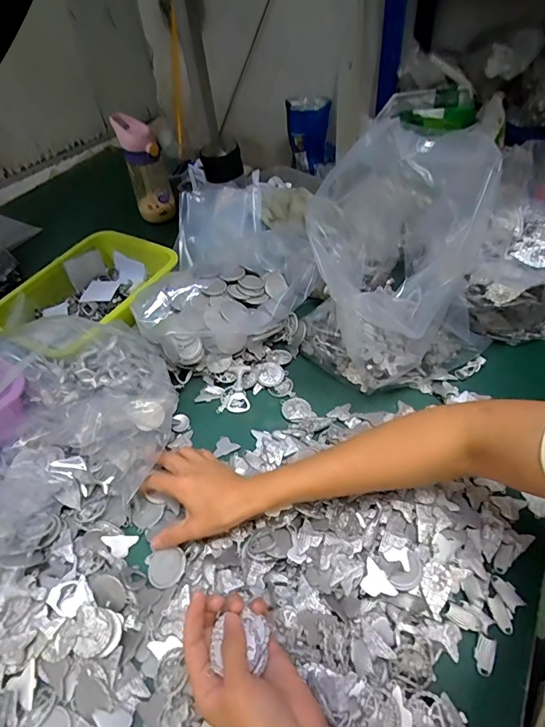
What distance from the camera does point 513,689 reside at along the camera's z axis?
338 mm

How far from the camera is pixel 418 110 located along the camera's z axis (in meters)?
1.590

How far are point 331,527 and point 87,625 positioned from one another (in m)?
0.240

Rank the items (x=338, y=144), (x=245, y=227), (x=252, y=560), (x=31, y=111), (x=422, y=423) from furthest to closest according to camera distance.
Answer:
(x=31, y=111)
(x=338, y=144)
(x=245, y=227)
(x=252, y=560)
(x=422, y=423)

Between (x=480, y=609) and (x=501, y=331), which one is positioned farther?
(x=501, y=331)

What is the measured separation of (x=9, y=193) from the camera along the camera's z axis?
1885mm

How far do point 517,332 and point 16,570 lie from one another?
64.0 centimetres

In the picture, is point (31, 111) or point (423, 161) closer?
point (423, 161)

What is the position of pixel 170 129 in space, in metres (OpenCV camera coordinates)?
(-0.582, -1.330, 2.388)

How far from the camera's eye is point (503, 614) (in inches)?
14.60

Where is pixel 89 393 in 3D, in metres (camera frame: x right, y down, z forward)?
(-0.230, 0.038, 0.527)

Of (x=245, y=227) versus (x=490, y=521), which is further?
(x=245, y=227)

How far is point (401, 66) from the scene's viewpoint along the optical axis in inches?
65.00

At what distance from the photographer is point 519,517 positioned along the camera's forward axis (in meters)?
0.427

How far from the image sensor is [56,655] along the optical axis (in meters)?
0.371

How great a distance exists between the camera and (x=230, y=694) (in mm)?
280

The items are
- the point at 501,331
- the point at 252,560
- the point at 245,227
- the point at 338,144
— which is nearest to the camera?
the point at 252,560

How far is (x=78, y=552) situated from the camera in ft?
1.444

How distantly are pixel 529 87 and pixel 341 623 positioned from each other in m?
1.938

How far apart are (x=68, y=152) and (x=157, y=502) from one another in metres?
2.101

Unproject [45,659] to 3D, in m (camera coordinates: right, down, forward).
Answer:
(-0.200, 0.260, 0.369)

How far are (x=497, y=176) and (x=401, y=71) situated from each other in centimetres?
161.3

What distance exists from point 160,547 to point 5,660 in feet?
0.493
